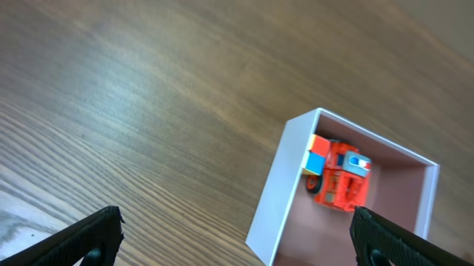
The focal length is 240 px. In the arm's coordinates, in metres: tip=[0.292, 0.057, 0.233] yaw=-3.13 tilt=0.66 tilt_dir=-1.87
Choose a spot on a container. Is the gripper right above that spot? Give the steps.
Container: pixel (278, 193)
Where the gripper would land: (196, 186)
Error right in the image ≈ 0.098 m
Error up in the image ≈ -0.005 m
Image right, in the arm's axes = (cos(yaw), sin(yaw)) = (cos(-3.13), sin(-3.13)) = (-1.000, -0.012)
Image up, in the arm's axes = (-sin(yaw), cos(yaw)) = (0.012, -1.000)
Move = error right * image right + error up * image up = 0.098 * (-1.000, -0.012) + (-0.005) * (0.012, -1.000) = (-0.098, 0.004) m
New position = tip + move = (0.292, 0.057) + (-0.098, 0.004) = (0.194, 0.061) m
Distance to move = sqrt((-0.098)^2 + 0.004^2) = 0.098 m
Lined up (within 0.02 m)? 0.098 >= 0.02, so no
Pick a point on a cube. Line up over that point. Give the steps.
Cube: pixel (318, 159)
Where the gripper would land: (196, 186)
Error right in the image ≈ 0.161 m
Error up in the image ≈ 0.038 m
Image right, in the arm's axes = (cos(yaw), sin(yaw)) = (cos(-3.13), sin(-3.13)) = (-1.000, -0.012)
Image up, in the arm's axes = (-sin(yaw), cos(yaw)) = (0.012, -1.000)
Move = error right * image right + error up * image up = 0.161 * (-1.000, -0.012) + 0.038 * (0.012, -1.000) = (-0.161, -0.040) m
New position = tip + move = (0.292, 0.057) + (-0.161, -0.040) = (0.131, 0.017) m
Distance to move = sqrt((-0.161)^2 + (-0.040)^2) = 0.166 m
Already lined up (within 0.02 m)? 0.166 >= 0.02, so no
